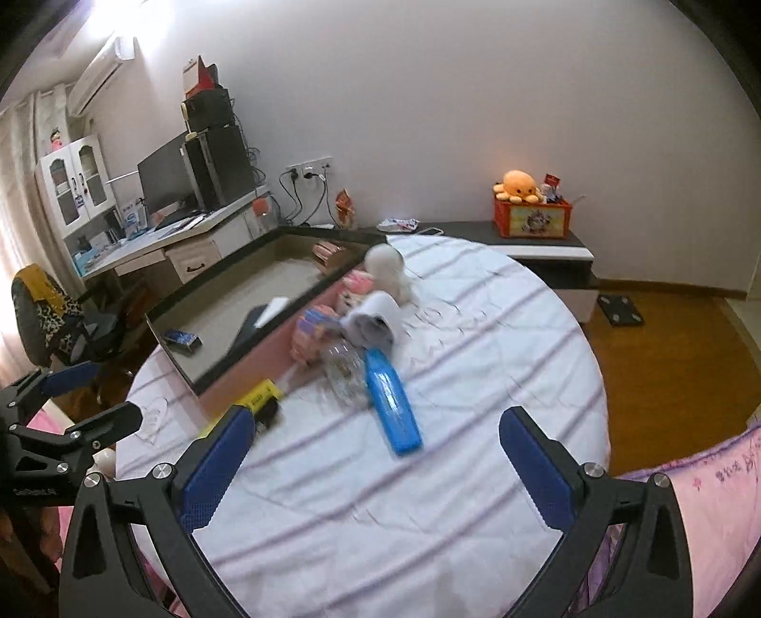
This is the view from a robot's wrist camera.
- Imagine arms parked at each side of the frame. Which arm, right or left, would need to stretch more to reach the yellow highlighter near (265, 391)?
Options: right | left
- right
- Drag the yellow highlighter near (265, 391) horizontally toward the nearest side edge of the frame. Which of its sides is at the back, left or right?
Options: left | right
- right
